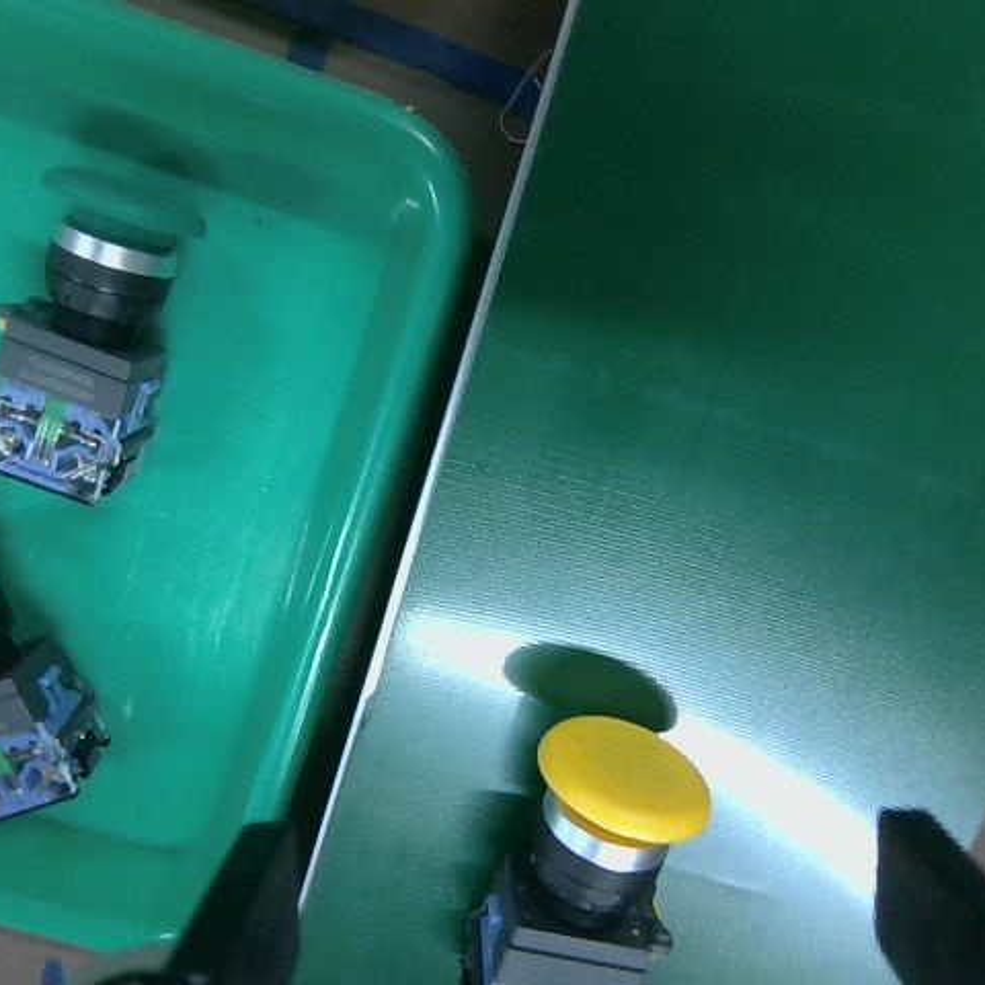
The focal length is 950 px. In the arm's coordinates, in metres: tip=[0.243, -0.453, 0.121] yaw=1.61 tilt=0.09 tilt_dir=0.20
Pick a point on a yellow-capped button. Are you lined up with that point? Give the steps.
Yellow-capped button: pixel (612, 770)
Where the gripper would land: (557, 694)
Offset right in the picture ≈ 0.011 m
Offset up in the picture ≈ -0.011 m
Picture right, in the arm's axes = (cos(yaw), sin(yaw)) = (cos(1.61), sin(1.61)) = (-0.039, 0.999)
Picture up, in the arm's axes = (-sin(yaw), cos(yaw)) = (-0.999, -0.039)
Move = offset right × picture right + offset up × picture up = 0.011 × (-0.039, 0.999) + (-0.011) × (-0.999, -0.039) = (0.011, 0.011) m
Target = tip + move = (0.243, -0.453) + (0.011, 0.011) = (0.254, -0.442) m
Length of the move = √(0.011² + 0.011²) = 0.016 m
Lined up (within 0.02 m)? 0.016 < 0.02, so yes
